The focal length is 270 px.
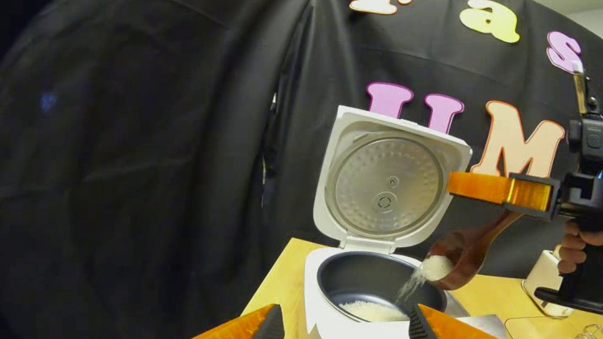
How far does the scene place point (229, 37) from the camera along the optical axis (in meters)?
0.561

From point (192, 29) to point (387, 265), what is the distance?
64.4cm

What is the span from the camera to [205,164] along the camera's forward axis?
661mm

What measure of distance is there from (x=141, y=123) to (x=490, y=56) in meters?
0.961

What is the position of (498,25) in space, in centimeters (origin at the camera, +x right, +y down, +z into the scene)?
(62.0, -60.5, 58.2)

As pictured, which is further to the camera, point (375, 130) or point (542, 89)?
point (542, 89)

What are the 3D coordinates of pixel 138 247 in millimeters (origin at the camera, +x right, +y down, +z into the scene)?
(-371, 176, 479)

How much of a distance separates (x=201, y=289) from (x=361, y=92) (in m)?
0.862

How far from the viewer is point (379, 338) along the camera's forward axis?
0.582ft

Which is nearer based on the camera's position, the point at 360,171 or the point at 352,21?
the point at 360,171

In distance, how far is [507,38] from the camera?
576 mm

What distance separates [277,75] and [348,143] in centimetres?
51.1

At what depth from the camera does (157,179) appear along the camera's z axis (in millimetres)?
513

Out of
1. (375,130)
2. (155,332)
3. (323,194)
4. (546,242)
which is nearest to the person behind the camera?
(375,130)

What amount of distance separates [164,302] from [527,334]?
2.941 ft

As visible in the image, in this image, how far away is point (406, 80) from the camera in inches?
28.65

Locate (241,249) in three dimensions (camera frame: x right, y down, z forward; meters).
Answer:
(-0.202, 0.288, 0.805)

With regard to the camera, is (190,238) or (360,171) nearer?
(360,171)

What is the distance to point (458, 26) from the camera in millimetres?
642

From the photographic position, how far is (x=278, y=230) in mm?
819

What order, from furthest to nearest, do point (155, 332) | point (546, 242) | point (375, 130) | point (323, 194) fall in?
1. point (546, 242)
2. point (155, 332)
3. point (323, 194)
4. point (375, 130)

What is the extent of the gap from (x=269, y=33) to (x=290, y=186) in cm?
53.5

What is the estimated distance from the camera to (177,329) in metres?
0.587
